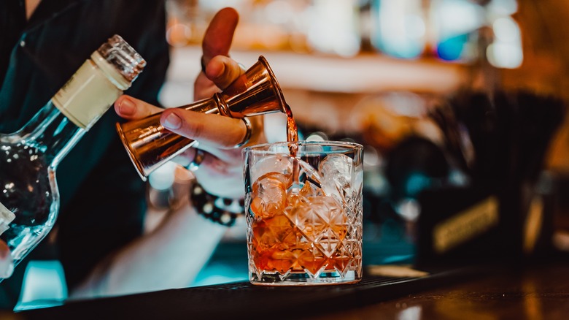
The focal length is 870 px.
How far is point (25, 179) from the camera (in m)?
0.591
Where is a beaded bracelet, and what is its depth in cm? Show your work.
Location: (217, 206)
Endpoints: (190, 195), (244, 215)
Size in pixels = √((244 − 190)² + (215 − 195)²) = 58 px
Physical size ≈ 5.0 cm
Distance from the camera = focal length × physical size / size in pixels = 870 × 5.0 / 58 = 75.0 cm
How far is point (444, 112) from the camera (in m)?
0.964
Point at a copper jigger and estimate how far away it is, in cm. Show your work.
Location: (225, 102)
Endpoints: (128, 152), (276, 82)
Size in pixels = √((276 − 128)² + (152 − 82)²) = 164 px
Physical size ≈ 11.1 cm
Distance from the camera = focal length × physical size / size in pixels = 870 × 11.1 / 164 = 58.9 cm
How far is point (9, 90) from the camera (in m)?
0.731
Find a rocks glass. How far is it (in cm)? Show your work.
Location: (303, 212)
Endpoints: (303, 284), (305, 141)
Size in pixels = √((305 − 303)² + (284 − 141)²) = 143 px
Physical size ≈ 9.4 cm
Distance from the camera = focal length × physical size / size in pixels = 870 × 9.4 / 143 = 57.2 cm
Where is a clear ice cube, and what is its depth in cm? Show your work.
Location: (336, 175)
Endpoints: (335, 153), (340, 202)
Size in pixels = √((340 − 335)² + (202 − 153)²) = 49 px
Physical size ≈ 3.2 cm
Distance from the camera = focal length × physical size / size in pixels = 870 × 3.2 / 49 = 56.8 cm
